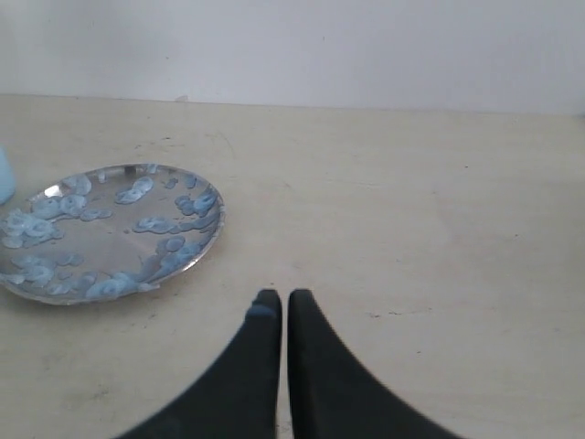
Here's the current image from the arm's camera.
Prompt: Tell me which of the surface at (460, 294) and the surface at (198, 370) sits nearer to the lens.
Response: The surface at (198, 370).

Prompt: Is it the surface at (258, 112) or the surface at (393, 346) that's farther from the camera?
Response: The surface at (258, 112).

Prompt: What's the z-distance of the surface at (69, 189) from the camera? No need to be exact.
Response: 19 inches.

Prompt: What's the straight distance from the surface at (460, 294) over to the surface at (393, 346)? No need to be exact.
Response: 3 inches.

Prompt: Find the depth of the surface at (74, 414). No need to be exact.
Response: 11 inches.

Prompt: I want to know how far the surface at (332, 199) is from the camera. No need to be exact.
Response: 19 inches.

